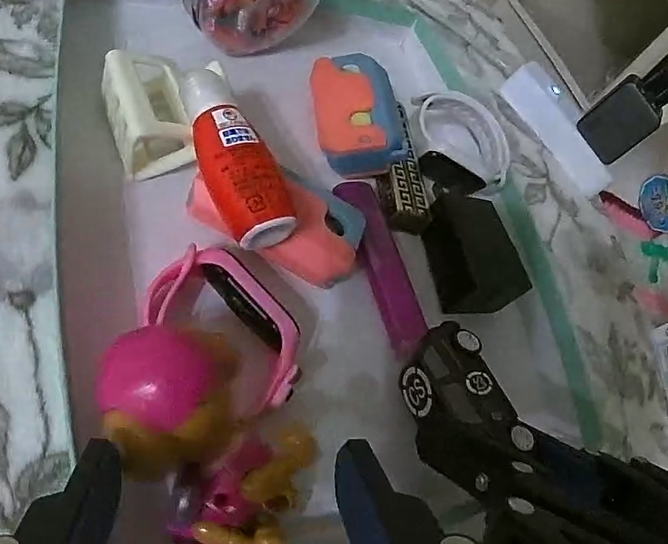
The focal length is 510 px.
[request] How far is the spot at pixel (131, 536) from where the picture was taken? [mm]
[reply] 139 mm
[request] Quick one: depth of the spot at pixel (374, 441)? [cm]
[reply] 19.6 cm
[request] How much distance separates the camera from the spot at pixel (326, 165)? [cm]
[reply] 25.1 cm
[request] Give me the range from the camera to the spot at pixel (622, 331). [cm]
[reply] 32.7 cm
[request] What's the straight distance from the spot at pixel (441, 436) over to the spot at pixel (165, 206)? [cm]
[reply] 13.8 cm
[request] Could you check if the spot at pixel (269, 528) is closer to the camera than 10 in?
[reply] yes
